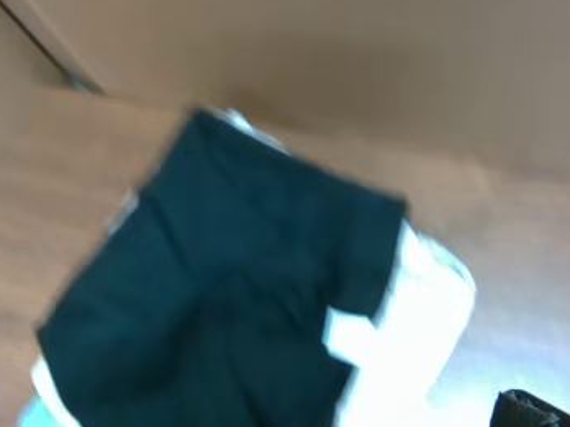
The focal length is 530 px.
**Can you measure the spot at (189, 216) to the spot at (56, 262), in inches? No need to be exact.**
8

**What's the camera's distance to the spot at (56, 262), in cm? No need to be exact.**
51

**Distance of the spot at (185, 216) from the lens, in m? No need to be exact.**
0.38

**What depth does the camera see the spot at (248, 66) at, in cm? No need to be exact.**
45

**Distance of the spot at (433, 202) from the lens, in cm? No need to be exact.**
50

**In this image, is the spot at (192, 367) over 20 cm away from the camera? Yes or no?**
Yes.

